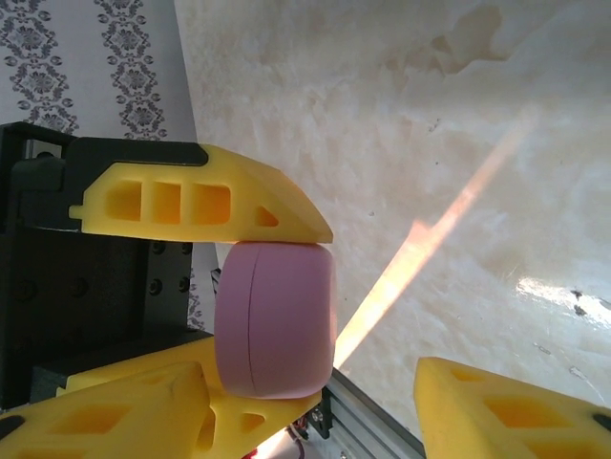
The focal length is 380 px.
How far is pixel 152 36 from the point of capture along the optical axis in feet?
2.03

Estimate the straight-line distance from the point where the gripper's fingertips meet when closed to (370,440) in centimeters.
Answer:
32.3

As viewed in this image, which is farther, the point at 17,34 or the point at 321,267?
the point at 17,34

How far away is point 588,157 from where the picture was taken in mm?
152

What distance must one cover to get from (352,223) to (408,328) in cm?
9.1

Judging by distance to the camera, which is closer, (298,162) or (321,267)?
(321,267)

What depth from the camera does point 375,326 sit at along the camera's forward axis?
0.31m

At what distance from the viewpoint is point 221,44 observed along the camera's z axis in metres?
0.45

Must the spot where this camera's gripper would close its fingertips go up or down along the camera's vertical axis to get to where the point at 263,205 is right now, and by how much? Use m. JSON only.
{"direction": "up", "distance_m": 0.042}

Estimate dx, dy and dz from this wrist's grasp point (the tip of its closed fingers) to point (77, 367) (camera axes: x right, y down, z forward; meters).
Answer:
(-0.064, 0.002, 0.010)

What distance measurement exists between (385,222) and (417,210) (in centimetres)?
3.4

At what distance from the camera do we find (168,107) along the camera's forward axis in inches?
25.79

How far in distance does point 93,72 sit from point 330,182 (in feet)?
1.63

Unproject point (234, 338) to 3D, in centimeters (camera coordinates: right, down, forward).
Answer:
(-1.6, 2.3, 8.4)

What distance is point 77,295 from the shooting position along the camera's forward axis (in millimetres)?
117

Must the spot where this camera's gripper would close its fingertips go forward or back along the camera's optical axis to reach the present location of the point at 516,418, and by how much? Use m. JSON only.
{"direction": "back", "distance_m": 0.022}

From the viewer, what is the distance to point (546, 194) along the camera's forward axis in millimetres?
169

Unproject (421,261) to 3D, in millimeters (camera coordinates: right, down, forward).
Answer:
(76, 18, 247)

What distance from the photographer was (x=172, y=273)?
148mm

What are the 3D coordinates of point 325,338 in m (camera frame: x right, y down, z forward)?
(0.004, 0.024, 0.087)

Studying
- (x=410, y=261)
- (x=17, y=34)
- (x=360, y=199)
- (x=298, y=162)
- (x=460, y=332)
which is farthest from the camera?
(x=17, y=34)

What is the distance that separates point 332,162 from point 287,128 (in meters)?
0.08

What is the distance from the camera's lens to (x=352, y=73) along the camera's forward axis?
26.2 centimetres

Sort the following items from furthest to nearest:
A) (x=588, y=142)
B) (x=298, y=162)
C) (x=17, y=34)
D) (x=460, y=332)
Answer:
1. (x=17, y=34)
2. (x=298, y=162)
3. (x=460, y=332)
4. (x=588, y=142)

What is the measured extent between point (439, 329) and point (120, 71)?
62.5cm

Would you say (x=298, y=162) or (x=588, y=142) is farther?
(x=298, y=162)

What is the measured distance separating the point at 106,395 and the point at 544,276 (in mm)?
187
